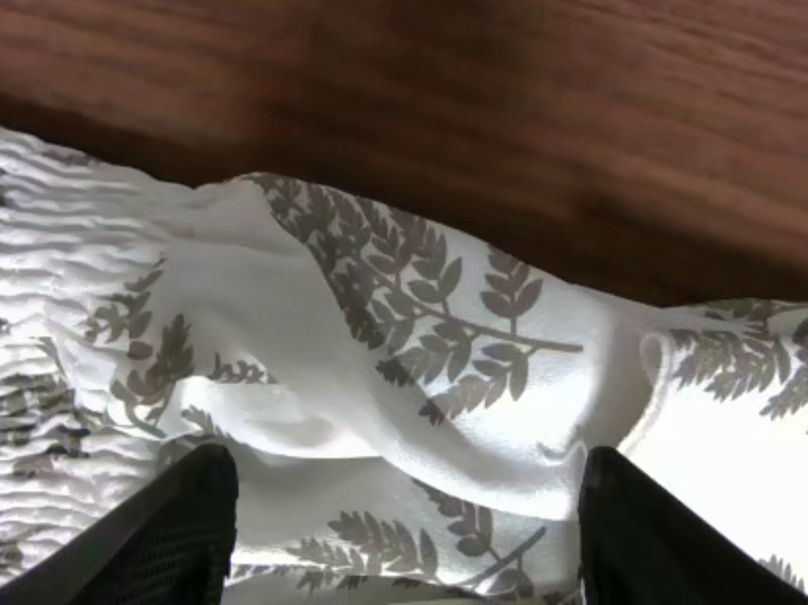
The dress @ (445, 331), relative to the gripper: left side or right side?
=> I'd say right.
How far past the fingertips, in the pointing direction, is the dress @ (445, 331)?
=> The dress @ (445, 331) is 6 cm ahead.
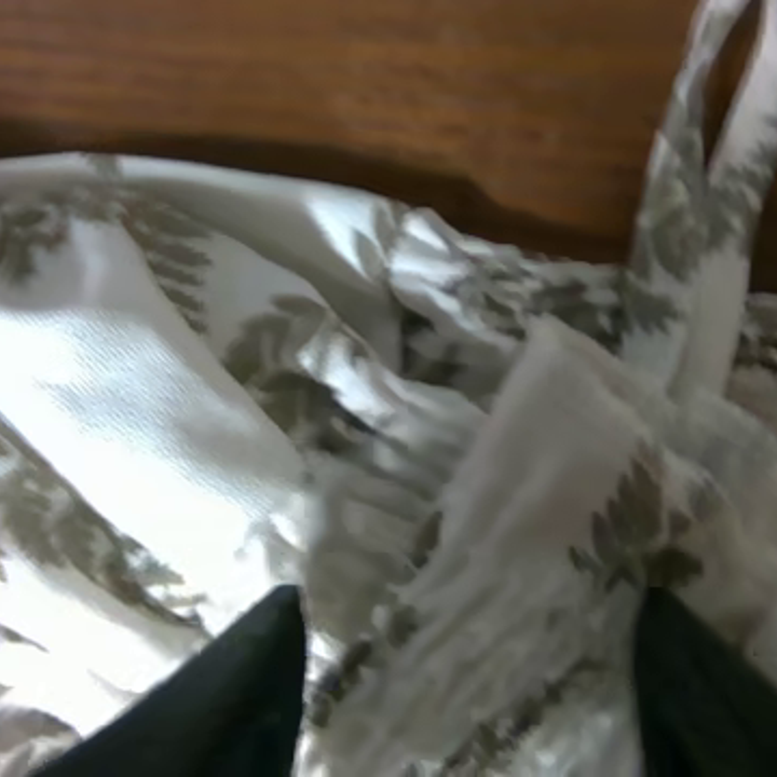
The thin strap @ (737, 130), relative to the gripper: left side or right side?
=> I'd say right.
How far past the fingertips, in the pointing direction, is the thin strap @ (737, 130)?
=> The thin strap @ (737, 130) is 6 cm ahead.
